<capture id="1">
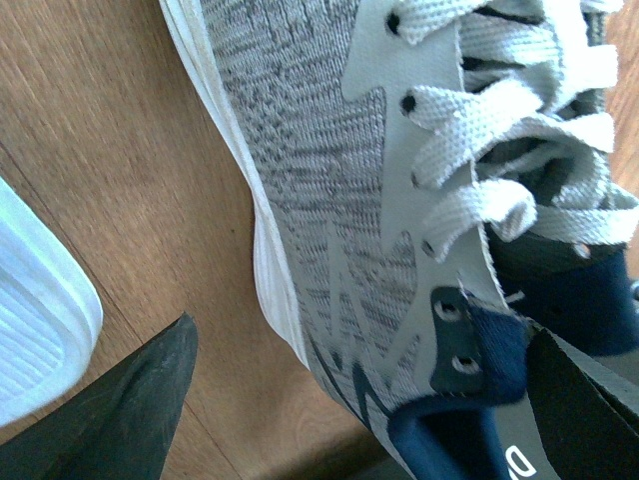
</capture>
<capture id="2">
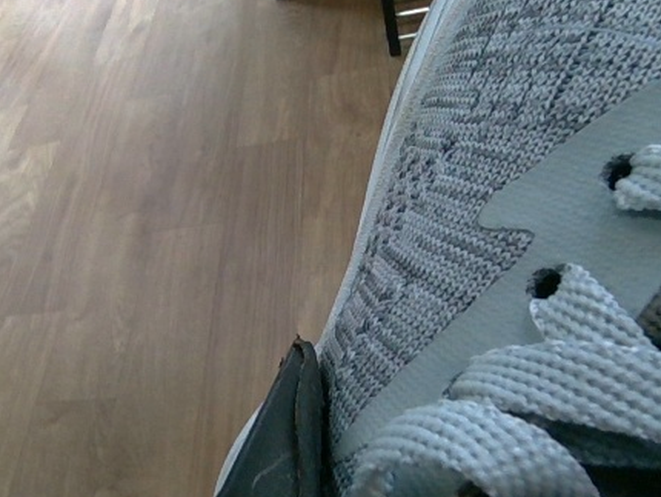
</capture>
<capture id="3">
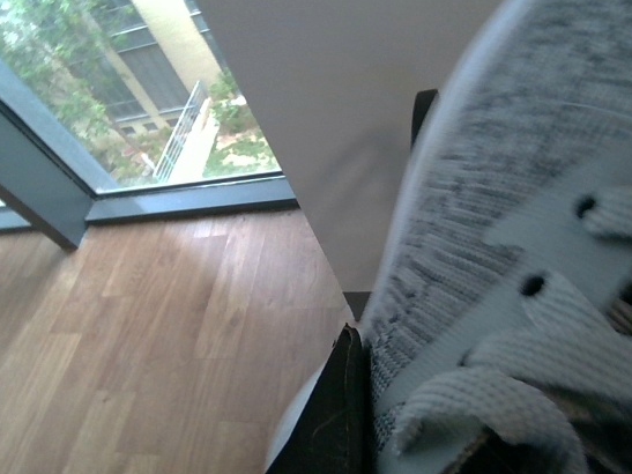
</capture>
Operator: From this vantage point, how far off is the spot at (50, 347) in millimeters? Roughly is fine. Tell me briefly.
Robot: Somewhere near 1178 mm.
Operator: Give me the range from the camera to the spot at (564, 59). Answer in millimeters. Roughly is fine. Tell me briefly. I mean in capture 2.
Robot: Maybe 78 mm.
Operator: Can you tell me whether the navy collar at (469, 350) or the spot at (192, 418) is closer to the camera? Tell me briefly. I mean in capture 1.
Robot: It looks like the navy collar at (469, 350) is nearer.
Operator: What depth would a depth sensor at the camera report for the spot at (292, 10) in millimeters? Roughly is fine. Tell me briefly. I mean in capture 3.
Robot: Around 476 mm.
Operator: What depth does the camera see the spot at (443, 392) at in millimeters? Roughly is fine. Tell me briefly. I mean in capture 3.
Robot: I'd estimate 64 mm.
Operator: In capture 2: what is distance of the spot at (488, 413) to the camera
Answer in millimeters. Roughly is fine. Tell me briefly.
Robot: About 63 mm from the camera.
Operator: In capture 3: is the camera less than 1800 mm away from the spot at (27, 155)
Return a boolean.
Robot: true
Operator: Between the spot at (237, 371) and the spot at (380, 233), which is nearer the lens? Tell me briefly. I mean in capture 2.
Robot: The spot at (380, 233), by the look of it.
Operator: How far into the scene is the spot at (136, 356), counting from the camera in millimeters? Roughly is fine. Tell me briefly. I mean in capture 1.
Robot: The spot at (136, 356) sits about 81 mm away.
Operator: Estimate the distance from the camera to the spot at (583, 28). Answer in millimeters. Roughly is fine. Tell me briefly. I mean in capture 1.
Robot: I'd estimate 70 mm.
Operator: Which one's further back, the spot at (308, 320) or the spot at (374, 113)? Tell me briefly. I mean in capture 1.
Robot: The spot at (308, 320) lies farther out.
